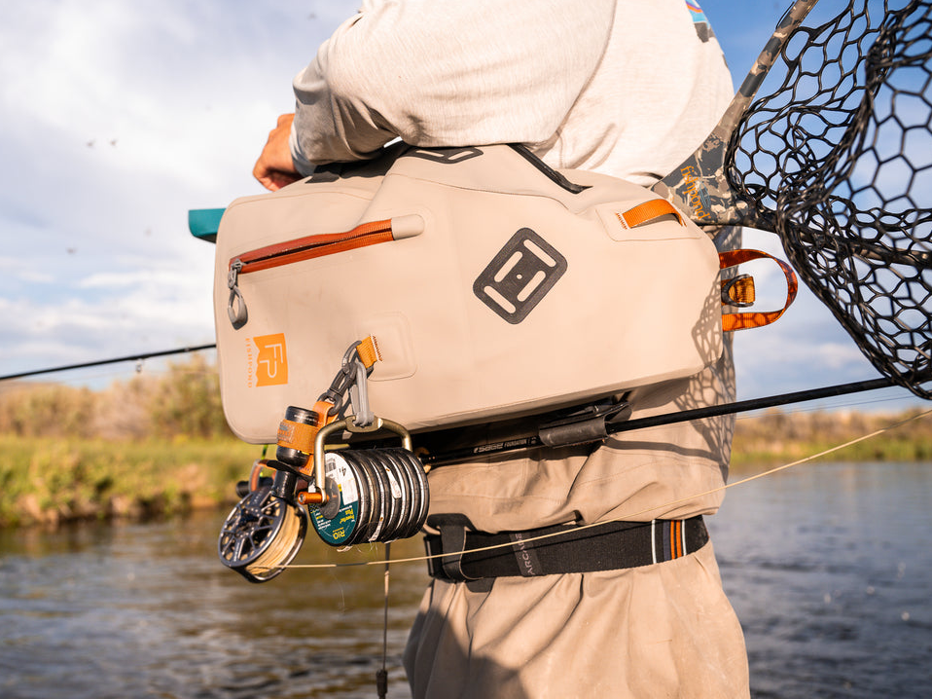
Is the wader belt at (559, 550) located more distant from the camera compared to point (879, 340)?
yes

How far is the wader belt at (559, 550) located from the tan sling pack at (458, 289)?
0.304 m

does the tan sling pack at (458, 289) sit further than 0.54 m away from the lens
yes

